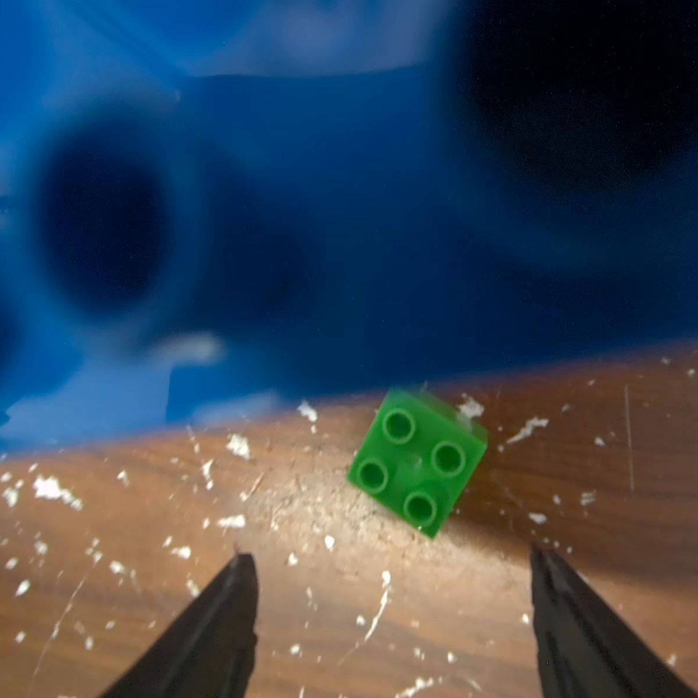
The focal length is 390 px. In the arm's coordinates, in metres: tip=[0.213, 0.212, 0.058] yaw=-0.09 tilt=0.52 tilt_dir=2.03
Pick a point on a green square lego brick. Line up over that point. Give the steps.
Green square lego brick: at (423, 447)
Going straight down, the gripper lands at: (406, 536)
Offset right in the image ~ 0.005 m
Offset up in the image ~ 0.025 m
Image right, in the arm's axes = (cos(yaw), sin(yaw)) = (cos(-0.09), sin(-0.09)) = (0.996, -0.090)
Image up, in the arm's axes = (-sin(yaw), cos(yaw)) = (0.090, 0.996)
Move = offset right * image right + offset up * image up = 0.005 * (0.996, -0.090) + 0.025 * (0.090, 0.996) = (0.007, 0.024) m
New position = tip + move = (0.213, 0.212) + (0.007, 0.024) = (0.220, 0.236) m
Length of the move = sqrt(0.007**2 + 0.024**2) = 0.025 m
Lined up before moving (within 0.02 m)? 0.025 >= 0.02, so no
